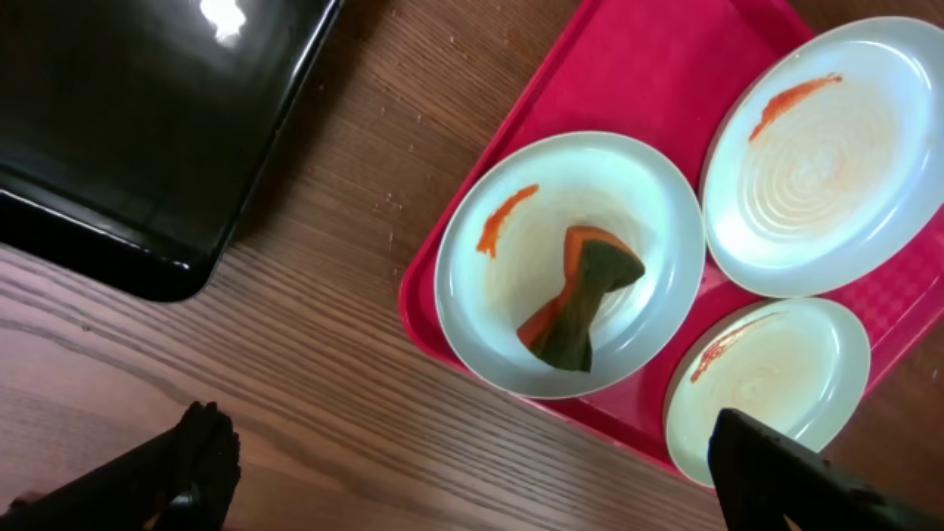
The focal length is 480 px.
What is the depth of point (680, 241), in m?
0.333
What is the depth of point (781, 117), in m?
0.309
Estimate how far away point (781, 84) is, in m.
0.296
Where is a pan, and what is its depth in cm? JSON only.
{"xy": [149, 118], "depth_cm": 25.0}
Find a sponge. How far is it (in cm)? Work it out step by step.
Location: (578, 288)
Endpoints: (543, 361), (614, 236)
Size in pixels = sqrt((614 - 543)^2 + (361 - 236)^2) = 144 px
Real size: about 9.3 cm
Distance = focal length * real size / size in pixels = 480 * 9.3 / 144 = 31.0 cm
